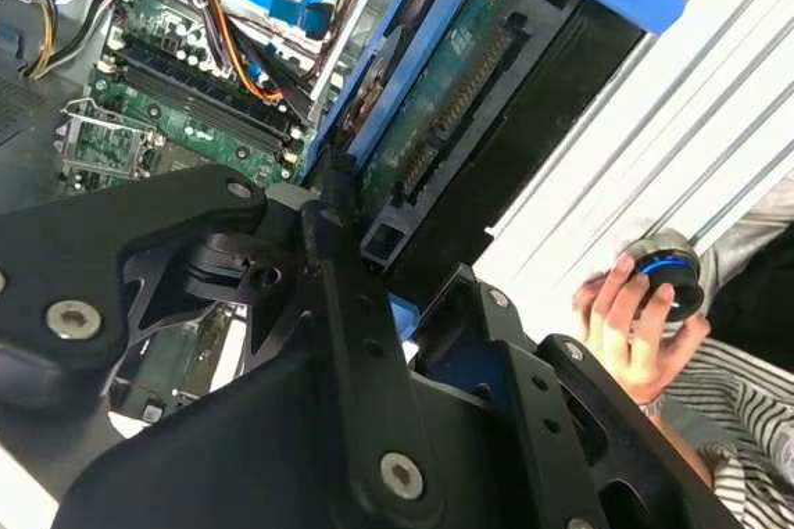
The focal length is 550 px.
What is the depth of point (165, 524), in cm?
5.7
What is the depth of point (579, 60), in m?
0.106
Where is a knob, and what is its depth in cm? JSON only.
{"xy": [668, 278], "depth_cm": 46.7}
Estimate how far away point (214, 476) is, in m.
0.064
